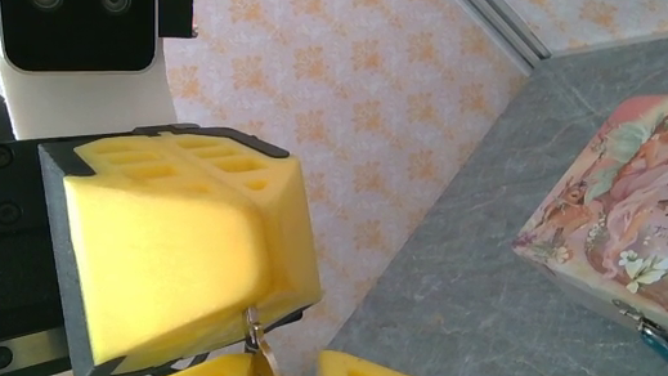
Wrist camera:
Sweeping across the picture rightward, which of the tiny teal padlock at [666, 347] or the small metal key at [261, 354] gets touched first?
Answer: the small metal key
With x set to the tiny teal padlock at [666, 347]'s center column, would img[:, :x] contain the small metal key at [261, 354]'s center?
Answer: yes
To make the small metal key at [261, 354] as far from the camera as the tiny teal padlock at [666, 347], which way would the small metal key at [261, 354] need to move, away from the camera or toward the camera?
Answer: away from the camera
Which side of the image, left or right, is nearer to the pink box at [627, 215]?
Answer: right
